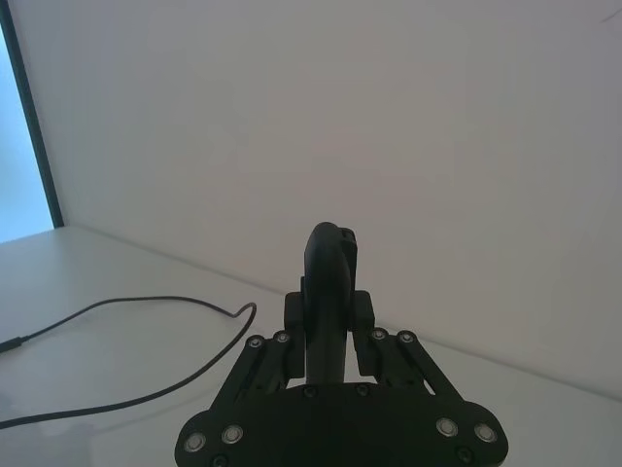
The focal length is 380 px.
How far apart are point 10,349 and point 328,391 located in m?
0.518

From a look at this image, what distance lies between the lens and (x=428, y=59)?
1.331 ft

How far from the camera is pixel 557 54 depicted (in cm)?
35.0

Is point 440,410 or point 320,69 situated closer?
point 440,410

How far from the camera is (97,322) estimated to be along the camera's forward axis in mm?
511

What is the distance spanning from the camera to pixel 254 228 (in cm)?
60.6

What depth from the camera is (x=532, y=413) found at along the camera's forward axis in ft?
1.257

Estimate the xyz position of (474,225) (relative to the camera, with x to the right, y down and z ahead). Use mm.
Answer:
(184, -9, 433)

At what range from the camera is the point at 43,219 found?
92.9 cm

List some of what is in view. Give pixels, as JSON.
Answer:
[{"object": "cable", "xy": [126, 300]}]

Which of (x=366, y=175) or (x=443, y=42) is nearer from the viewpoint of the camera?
(x=443, y=42)

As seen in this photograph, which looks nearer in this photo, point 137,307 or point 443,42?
point 443,42

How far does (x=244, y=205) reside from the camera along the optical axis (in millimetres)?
602

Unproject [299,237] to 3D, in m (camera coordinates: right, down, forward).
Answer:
(-0.019, 0.006, 0.566)

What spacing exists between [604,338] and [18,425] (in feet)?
1.966

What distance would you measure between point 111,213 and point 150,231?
13.0cm

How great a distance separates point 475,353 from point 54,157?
0.942 meters

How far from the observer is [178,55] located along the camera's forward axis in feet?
1.893
